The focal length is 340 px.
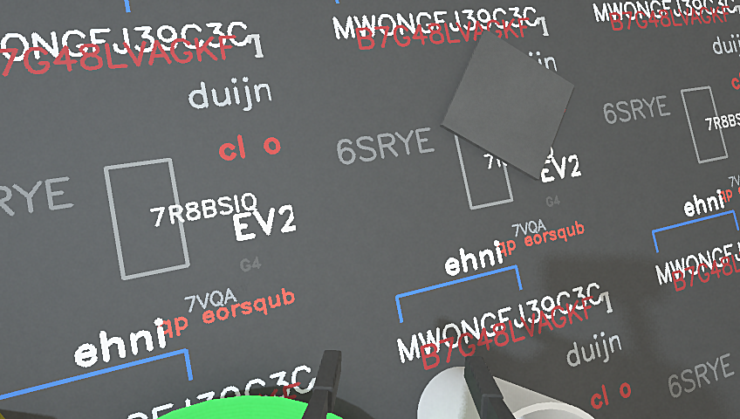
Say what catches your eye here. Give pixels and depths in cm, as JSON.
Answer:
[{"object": "tile", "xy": [508, 106], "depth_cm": 26.2}]

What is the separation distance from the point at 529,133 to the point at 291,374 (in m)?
0.240

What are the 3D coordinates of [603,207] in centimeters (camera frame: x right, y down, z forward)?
(18.8, -0.2, 27.7)

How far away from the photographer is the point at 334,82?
0.238 metres

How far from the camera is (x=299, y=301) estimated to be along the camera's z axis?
21.9 cm

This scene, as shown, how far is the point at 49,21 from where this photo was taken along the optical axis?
203 millimetres

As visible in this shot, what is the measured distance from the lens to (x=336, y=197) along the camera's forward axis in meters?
0.231

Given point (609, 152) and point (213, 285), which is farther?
point (609, 152)

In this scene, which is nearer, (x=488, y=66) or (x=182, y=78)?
(x=182, y=78)

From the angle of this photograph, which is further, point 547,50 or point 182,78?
point 547,50

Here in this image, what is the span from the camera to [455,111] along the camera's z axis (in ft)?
0.826

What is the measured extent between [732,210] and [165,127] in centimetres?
46.3

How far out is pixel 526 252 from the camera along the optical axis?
25.8cm

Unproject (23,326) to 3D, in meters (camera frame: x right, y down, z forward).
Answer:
(-0.188, 0.063, 0.187)

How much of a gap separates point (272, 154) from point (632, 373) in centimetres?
31.8

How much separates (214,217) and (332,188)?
0.076 m

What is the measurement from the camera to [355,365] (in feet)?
0.733

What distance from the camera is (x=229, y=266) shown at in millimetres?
212
